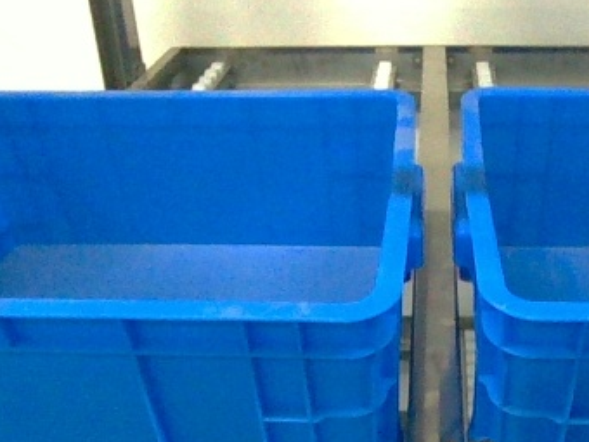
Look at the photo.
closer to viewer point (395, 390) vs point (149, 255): Point (395, 390)
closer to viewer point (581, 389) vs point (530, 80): Point (581, 389)
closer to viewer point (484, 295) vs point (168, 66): Point (484, 295)
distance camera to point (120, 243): 28.4 inches
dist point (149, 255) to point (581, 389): 18.2 inches
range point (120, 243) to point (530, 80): 30.3 inches
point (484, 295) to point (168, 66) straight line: 37.3 inches
